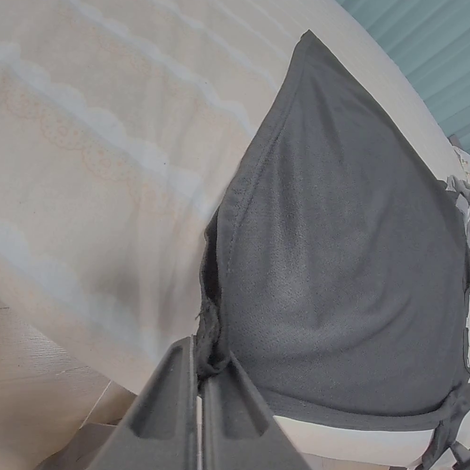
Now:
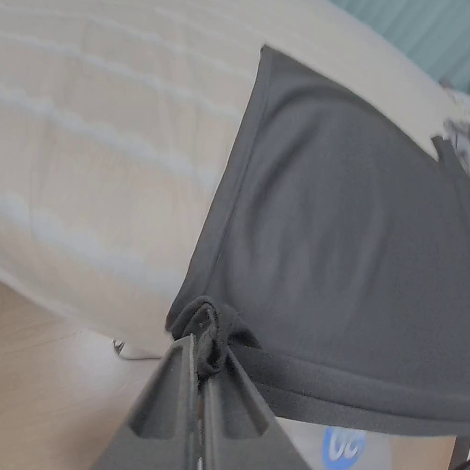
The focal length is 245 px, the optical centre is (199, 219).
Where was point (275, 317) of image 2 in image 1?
hidden
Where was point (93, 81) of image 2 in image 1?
[79, 35]
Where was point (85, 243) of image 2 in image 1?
[6, 241]
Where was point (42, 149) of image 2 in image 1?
out of view
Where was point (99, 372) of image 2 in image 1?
[38, 352]
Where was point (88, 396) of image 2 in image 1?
[22, 375]
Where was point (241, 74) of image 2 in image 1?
[259, 71]
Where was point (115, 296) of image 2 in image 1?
[33, 314]
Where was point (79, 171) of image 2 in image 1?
[22, 144]
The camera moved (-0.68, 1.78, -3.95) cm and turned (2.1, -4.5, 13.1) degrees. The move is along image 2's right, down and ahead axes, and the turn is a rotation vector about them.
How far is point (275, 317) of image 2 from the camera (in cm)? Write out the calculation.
Match in image 1: hidden, so can't triangulate
Depth ~ 13.9 cm
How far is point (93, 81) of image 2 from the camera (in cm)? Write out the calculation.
Match in image 1: (79, 35)
Lens distortion: too large to triangulate
Depth ~ 18.6 cm
